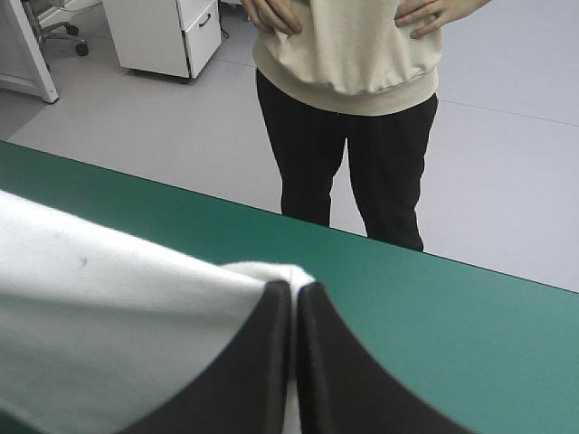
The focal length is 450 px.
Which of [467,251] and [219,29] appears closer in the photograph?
[467,251]

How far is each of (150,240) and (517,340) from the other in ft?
1.571

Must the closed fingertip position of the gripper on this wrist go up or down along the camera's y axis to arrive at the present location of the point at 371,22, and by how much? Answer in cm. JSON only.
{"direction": "up", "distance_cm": 30.1}

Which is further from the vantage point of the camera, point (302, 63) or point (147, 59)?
point (147, 59)

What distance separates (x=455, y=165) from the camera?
1.811 m

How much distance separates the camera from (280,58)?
2.505ft

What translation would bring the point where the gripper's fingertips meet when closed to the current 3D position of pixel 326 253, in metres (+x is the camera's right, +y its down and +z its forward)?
(0.050, 0.046, 0.483)

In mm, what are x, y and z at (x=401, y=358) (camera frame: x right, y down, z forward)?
(127, 183, 506)

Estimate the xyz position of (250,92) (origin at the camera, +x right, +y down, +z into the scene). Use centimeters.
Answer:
(-19.7, -53.7, 232.3)

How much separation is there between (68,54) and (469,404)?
9.006 ft

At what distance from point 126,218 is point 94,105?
181.3cm

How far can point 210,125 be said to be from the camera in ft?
7.006

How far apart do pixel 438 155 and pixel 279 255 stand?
1.420 meters

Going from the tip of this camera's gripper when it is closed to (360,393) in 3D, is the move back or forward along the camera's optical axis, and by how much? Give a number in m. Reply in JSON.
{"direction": "back", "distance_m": 0.052}

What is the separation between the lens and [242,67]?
2.500m

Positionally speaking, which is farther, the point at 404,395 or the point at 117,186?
the point at 117,186

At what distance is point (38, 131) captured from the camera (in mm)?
2092

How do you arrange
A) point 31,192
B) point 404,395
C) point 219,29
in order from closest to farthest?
point 404,395
point 31,192
point 219,29

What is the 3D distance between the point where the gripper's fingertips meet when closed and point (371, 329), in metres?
0.438

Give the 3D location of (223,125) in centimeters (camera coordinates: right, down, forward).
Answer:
(-31.1, -33.9, 213.5)

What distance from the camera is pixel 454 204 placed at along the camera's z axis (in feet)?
5.442

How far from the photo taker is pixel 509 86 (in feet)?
7.241

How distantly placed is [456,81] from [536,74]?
42.9cm

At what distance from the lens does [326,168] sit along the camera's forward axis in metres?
1.045

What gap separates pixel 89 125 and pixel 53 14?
1141 millimetres

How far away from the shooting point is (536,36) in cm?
256.3

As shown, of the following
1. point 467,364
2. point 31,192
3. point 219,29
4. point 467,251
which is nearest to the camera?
point 467,364
